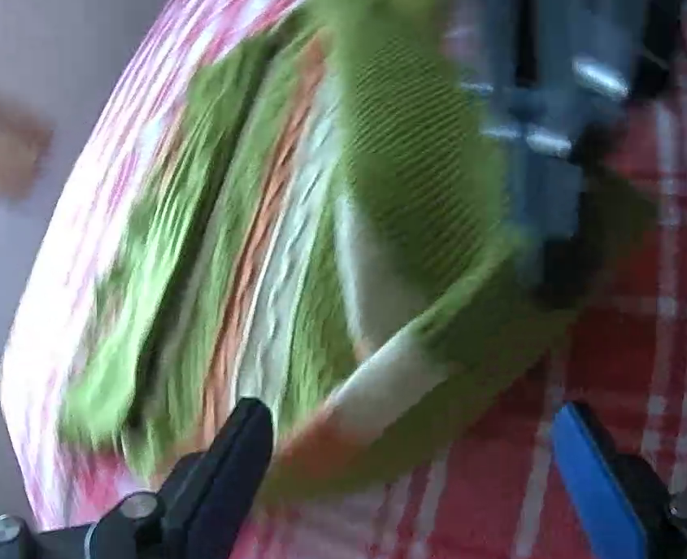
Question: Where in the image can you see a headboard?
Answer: can't see any headboard

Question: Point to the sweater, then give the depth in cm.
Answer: (x=292, y=211), 28.0 centimeters

